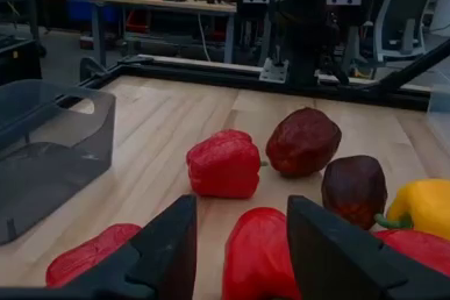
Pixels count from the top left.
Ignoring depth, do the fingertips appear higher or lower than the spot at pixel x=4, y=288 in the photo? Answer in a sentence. The fingertips are higher in the photo.
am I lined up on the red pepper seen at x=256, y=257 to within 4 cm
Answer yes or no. no
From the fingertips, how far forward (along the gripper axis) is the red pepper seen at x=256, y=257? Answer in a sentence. The remaining forward travel before the fingers are even with the red pepper seen at x=256, y=257 is 101 mm.
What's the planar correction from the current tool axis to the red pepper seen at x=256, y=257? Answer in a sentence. The in-plane displacement from the gripper axis to the red pepper seen at x=256, y=257 amounts to 16 mm to the right and 88 mm down.
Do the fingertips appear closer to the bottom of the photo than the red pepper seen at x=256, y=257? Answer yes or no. No.
